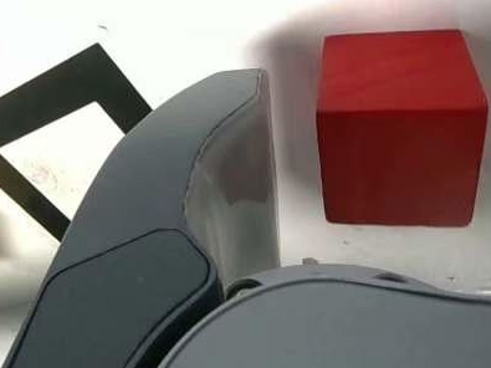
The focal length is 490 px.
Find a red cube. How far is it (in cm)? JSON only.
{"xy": [403, 102], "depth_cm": 11.7}
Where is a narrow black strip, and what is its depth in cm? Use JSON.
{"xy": [85, 80], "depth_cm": 17.6}
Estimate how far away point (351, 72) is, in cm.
13.1
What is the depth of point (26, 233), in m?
0.240
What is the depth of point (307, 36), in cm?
15.1
